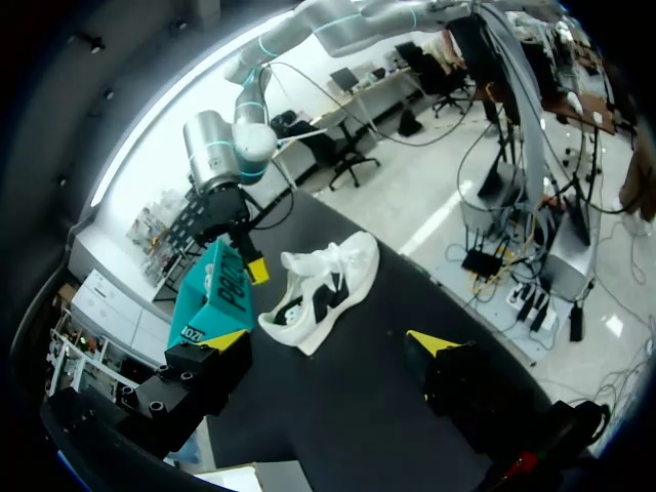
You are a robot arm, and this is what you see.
In camera coordinates, the spot at (295, 147) has a depth of 307.1 centimeters.
The shoe at pixel (323, 292) is at a depth of 37.4 centimeters.
Taking depth into account, the shoebox at pixel (210, 297) and the spot at (295, 147) are 312.1 centimeters apart.
The range from the camera to the spot at (314, 417) is 30.5 centimeters.
The camera depth at the shoebox at pixel (210, 297) is 49.0 centimeters.
The distance between the lens and the spot at (354, 368) is 33.5 centimeters.
The spot at (183, 255) and the spot at (219, 125) differ in depth, and the closer of them is the spot at (219, 125).
